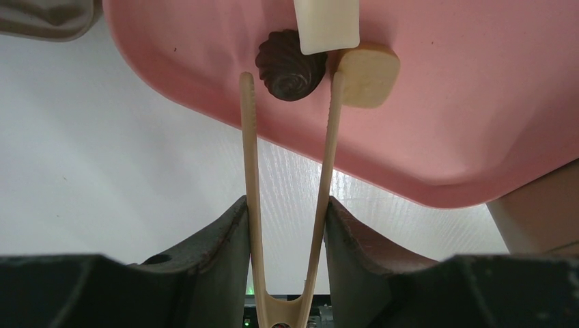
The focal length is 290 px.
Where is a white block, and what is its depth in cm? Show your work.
Position in the image: (327, 24)
Endpoints: (298, 27), (358, 27)
Size in the image = 358 - 298 = 60 px
Real size ≈ 2.1 cm
Distance = focal length × real size / size in the image = 290 × 2.1 / 60 = 10.2 cm
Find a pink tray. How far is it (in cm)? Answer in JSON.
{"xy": [444, 102], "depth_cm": 14.2}
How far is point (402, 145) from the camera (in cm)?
16.4
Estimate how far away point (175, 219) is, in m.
0.238
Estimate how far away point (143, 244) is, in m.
0.275
